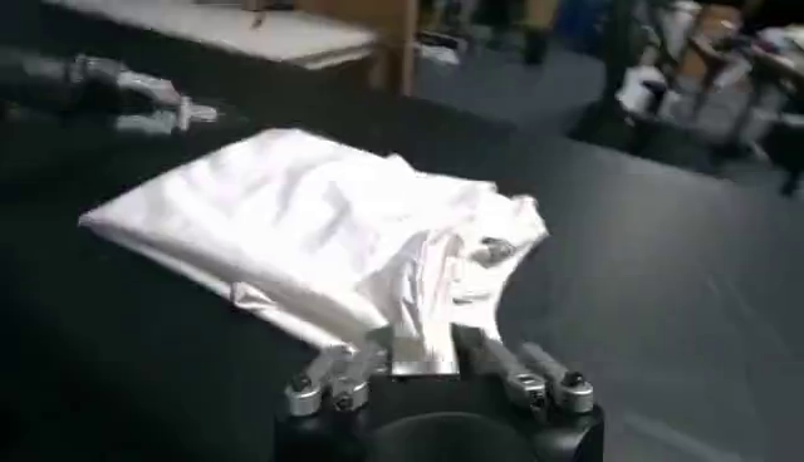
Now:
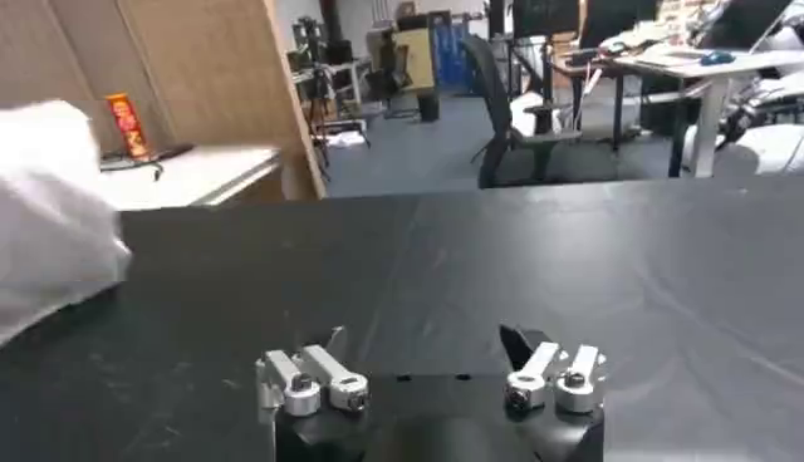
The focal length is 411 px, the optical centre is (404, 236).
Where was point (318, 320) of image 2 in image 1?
hidden
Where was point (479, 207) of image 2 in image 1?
[571, 157]
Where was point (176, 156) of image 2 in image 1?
[280, 11]
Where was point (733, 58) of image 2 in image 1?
out of view
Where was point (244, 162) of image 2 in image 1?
[339, 38]
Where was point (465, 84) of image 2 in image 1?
[582, 38]
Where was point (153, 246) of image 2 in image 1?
[241, 88]
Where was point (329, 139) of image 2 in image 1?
[423, 49]
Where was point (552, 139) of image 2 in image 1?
[661, 123]
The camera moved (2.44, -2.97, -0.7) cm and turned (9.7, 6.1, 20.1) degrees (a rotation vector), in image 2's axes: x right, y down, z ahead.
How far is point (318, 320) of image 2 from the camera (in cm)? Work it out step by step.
Match in image 1: hidden, so can't triangulate
Depth ≈ 40.5 cm
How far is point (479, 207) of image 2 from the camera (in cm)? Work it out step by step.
Match in image 1: (571, 157)
Lens distortion: small
With the camera's turn undone = (571, 157) rotated by (-9.7, -6.1, -20.1) degrees = (496, 186)
Parallax in y = 186 − 207 = -21 px
Pixels from centre = 186 − 236 = -50 px
Depth = (focal length × move down − pixels from centre × move ahead) / parallax = (411 × (-2.97) − (-50) × (-0.7)) / (-21) = (-1220.67 − 35) / (-21) = -1255.67 / (-21) = 59.8 cm
